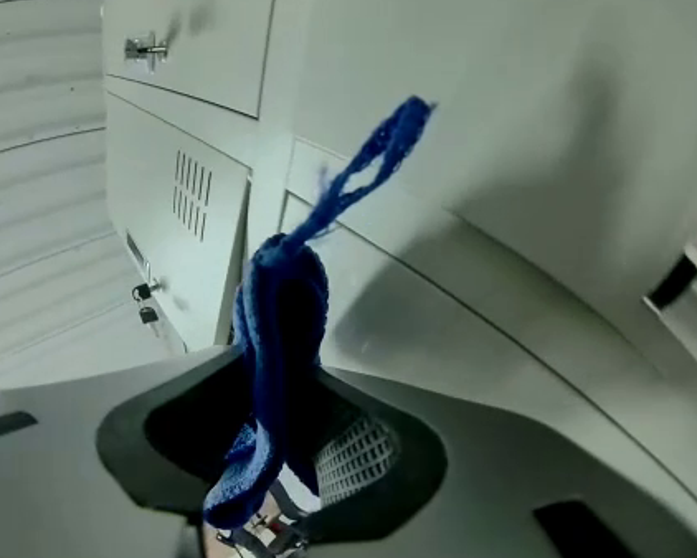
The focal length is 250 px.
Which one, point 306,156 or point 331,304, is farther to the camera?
point 331,304

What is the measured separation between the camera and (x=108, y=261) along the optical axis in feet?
3.994

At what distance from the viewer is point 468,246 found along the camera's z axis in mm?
92

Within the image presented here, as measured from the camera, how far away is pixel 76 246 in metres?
0.950

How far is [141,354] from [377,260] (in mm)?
3019

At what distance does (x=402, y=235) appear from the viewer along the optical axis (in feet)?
0.340

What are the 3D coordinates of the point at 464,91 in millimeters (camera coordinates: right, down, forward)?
(41, -57, 66)

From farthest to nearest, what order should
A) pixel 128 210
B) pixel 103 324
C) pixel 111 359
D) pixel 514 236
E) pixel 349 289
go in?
pixel 111 359
pixel 103 324
pixel 128 210
pixel 349 289
pixel 514 236

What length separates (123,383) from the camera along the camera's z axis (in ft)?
0.175

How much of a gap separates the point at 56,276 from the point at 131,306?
2.452ft

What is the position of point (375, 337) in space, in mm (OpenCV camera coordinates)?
(15, 32, 139)

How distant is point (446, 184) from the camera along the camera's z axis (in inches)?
3.35

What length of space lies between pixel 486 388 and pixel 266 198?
152 mm

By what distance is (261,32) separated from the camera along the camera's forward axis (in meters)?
0.081

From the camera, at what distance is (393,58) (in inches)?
2.73

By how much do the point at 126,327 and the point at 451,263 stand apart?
8.471 ft

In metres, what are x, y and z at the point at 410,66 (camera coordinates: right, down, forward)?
(0.026, -0.070, 0.069)

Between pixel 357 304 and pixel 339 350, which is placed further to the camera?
pixel 339 350

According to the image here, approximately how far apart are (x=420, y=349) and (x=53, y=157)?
5.369ft

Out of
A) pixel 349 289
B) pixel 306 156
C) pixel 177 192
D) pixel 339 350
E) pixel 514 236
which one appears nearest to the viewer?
pixel 514 236

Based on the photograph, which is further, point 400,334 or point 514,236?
point 400,334

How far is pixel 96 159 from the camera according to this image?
80.0 cm

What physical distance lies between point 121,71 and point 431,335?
0.435 meters
